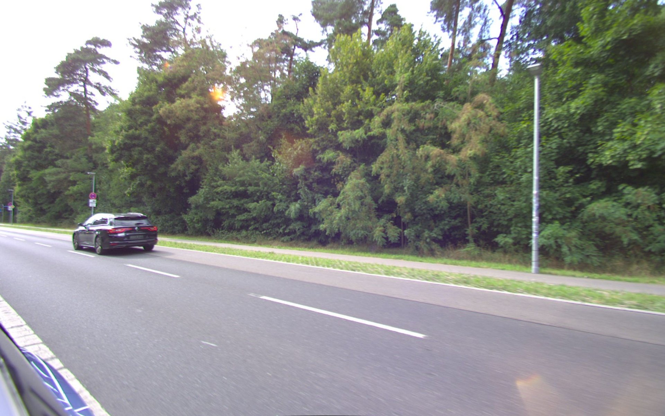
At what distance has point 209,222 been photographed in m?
24.6

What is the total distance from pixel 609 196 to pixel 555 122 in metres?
3.04

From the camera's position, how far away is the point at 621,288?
278 inches

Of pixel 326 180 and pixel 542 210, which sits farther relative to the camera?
pixel 326 180

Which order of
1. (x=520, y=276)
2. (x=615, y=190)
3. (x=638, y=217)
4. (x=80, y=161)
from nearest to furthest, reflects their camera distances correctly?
(x=520, y=276) < (x=638, y=217) < (x=615, y=190) < (x=80, y=161)

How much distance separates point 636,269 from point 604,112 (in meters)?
6.15

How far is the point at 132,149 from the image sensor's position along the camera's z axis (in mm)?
26187

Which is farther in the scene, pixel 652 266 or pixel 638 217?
pixel 638 217

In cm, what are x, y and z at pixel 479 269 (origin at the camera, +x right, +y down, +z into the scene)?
(430, 173, 977)

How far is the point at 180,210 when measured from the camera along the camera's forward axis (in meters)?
29.1

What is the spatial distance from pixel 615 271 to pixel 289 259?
31.1ft

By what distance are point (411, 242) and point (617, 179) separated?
8.90 meters

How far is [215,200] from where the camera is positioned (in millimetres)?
22334

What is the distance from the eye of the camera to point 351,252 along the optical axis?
1493 cm

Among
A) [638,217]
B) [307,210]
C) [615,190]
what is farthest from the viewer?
[307,210]

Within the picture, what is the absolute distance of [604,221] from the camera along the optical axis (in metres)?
10.8

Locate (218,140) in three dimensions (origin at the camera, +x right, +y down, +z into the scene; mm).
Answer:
(-7257, -4254, 22991)

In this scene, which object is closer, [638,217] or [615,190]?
[638,217]

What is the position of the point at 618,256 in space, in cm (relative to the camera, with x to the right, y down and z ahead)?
(879, 146, 1045)

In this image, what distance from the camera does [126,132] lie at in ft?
82.5

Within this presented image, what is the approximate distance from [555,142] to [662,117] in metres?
2.91

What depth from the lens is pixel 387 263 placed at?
10.7 m

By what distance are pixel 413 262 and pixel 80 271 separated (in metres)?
9.68
